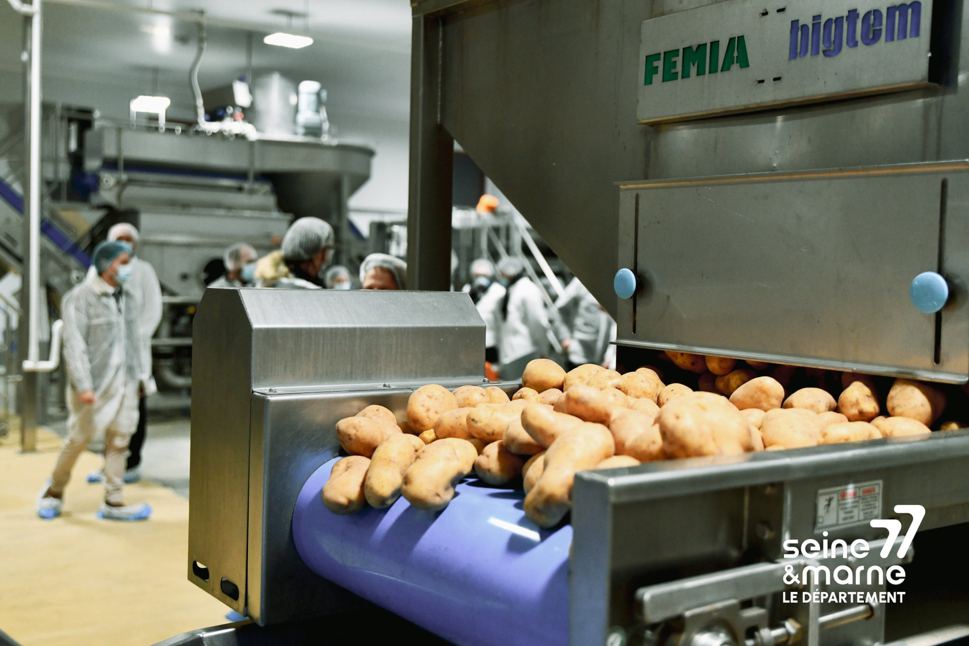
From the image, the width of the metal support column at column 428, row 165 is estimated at nine centimetres.
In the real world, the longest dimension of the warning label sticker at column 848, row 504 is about eight centimetres.
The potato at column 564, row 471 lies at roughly one hundred sixty-three centimetres from the camera.
